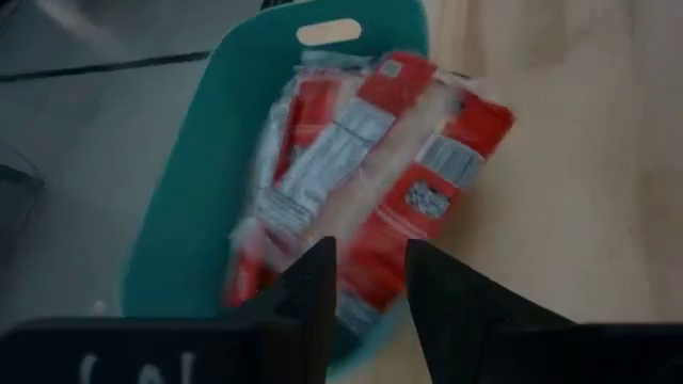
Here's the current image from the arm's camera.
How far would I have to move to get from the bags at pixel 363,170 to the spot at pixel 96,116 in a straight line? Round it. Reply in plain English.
The distance from the bags at pixel 363,170 to the spot at pixel 96,116 is 264 centimeters.
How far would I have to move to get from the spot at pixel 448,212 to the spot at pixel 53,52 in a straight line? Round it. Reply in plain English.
The distance from the spot at pixel 448,212 to the spot at pixel 53,52 is 387 centimeters.
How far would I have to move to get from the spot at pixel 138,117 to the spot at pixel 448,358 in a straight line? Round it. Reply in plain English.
The distance from the spot at pixel 138,117 to the spot at pixel 448,358 is 242 centimeters.
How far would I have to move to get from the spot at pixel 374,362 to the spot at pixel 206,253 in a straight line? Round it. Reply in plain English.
The distance from the spot at pixel 374,362 to the spot at pixel 206,253 is 16 centimeters.
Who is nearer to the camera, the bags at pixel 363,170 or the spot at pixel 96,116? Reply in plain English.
Between the bags at pixel 363,170 and the spot at pixel 96,116, the lens is nearest to the bags at pixel 363,170.
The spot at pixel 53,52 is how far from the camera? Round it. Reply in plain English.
In this image, the depth of the spot at pixel 53,52 is roughly 289 centimeters.
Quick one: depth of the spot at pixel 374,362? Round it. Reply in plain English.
The camera depth at the spot at pixel 374,362 is 26 centimeters.
